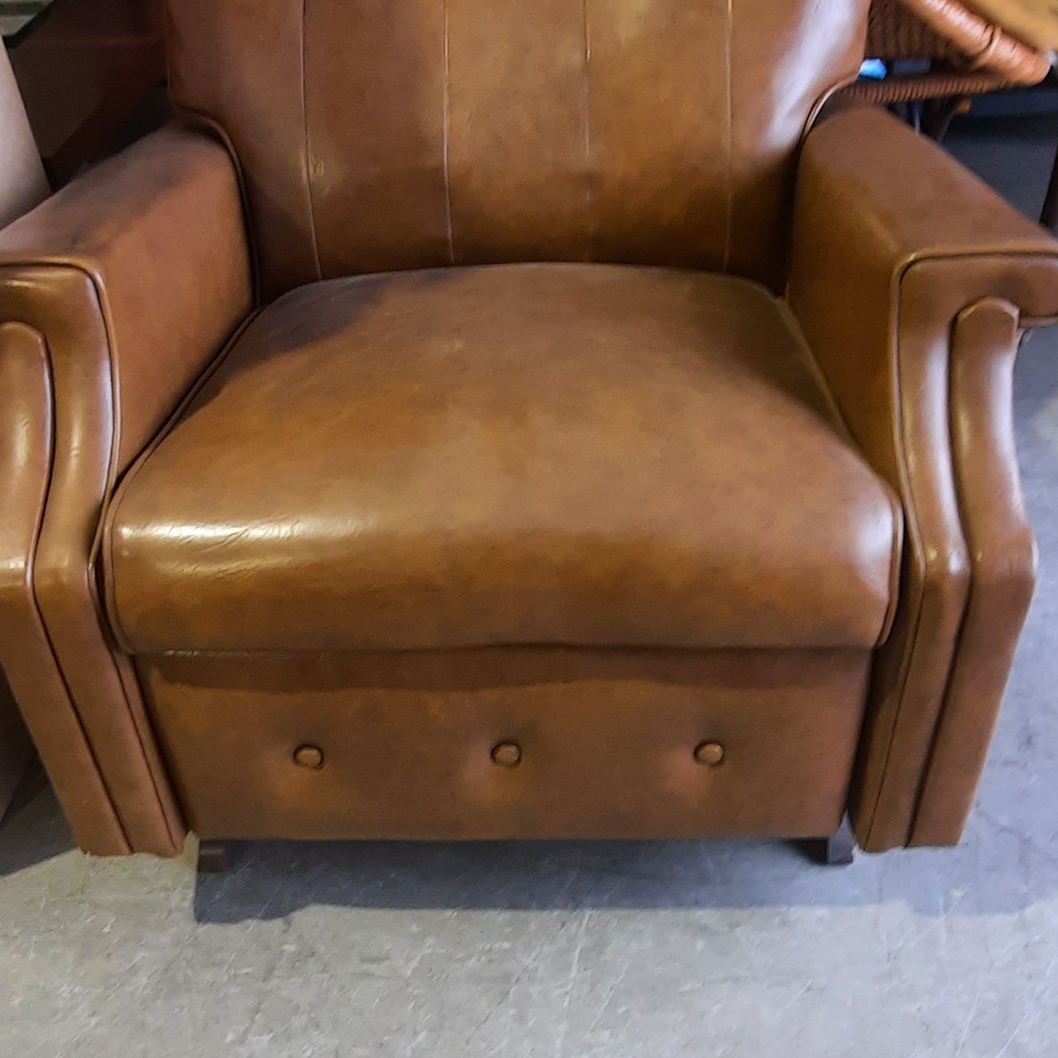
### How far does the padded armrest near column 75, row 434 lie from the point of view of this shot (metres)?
1.119

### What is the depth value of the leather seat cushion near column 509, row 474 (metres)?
1.088

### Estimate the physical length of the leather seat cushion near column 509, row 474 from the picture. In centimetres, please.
49.2

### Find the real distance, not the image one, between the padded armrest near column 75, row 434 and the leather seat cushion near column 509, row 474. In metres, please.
0.297

